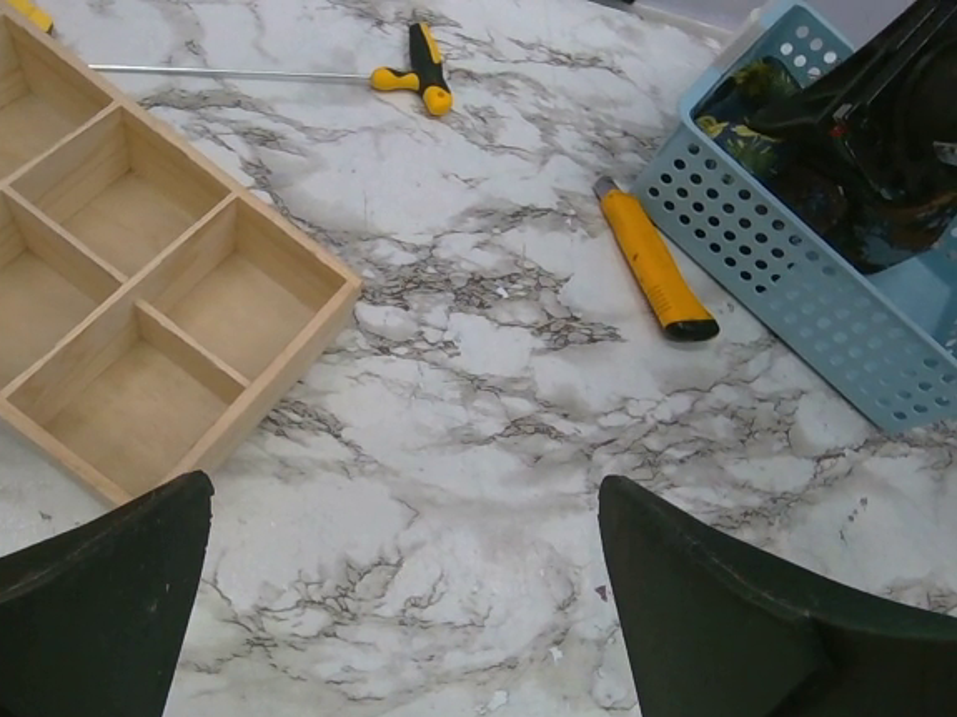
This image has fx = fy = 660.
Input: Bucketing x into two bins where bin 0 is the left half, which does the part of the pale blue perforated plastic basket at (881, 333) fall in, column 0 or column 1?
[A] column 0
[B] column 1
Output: B
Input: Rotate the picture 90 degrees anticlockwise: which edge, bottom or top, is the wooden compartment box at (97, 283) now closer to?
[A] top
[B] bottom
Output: B
